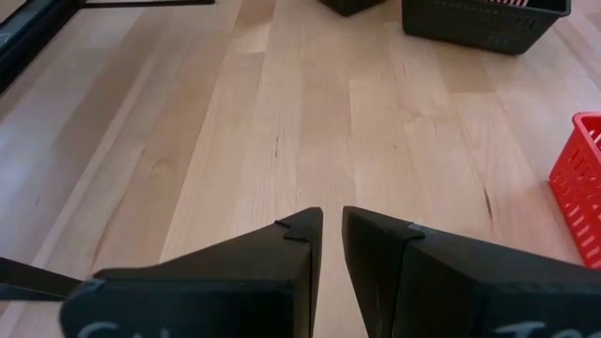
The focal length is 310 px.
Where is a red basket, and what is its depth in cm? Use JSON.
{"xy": [575, 177], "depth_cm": 19.8}
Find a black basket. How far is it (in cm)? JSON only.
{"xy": [498, 27], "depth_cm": 30.0}
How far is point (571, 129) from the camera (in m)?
0.260
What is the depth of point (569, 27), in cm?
35.0
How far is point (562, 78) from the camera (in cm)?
30.0
